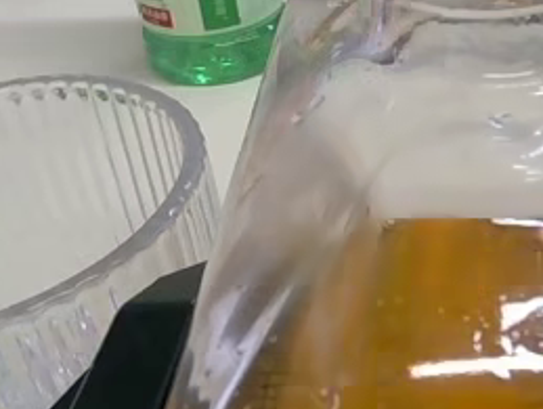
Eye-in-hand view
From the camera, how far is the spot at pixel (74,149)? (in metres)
Somewhere near 0.165 metres.
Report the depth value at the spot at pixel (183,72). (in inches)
Close to 13.8 inches.
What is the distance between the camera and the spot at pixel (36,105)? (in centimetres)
Around 16.4 centimetres.
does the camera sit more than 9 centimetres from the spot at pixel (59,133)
yes
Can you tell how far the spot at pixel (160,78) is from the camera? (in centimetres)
Around 36.1 centimetres.
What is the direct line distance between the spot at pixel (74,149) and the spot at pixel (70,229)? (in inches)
Around 0.6 inches.
